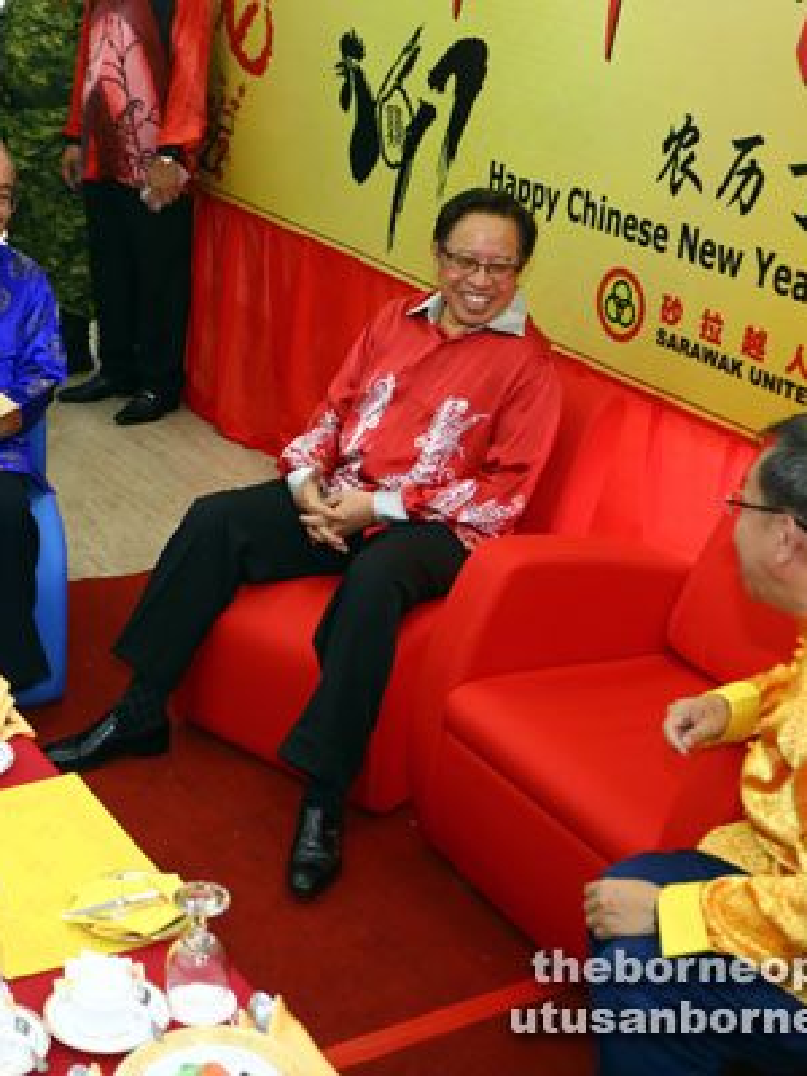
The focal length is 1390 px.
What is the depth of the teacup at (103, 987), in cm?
152.6
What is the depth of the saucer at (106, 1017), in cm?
151.6
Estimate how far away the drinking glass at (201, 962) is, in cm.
159.9
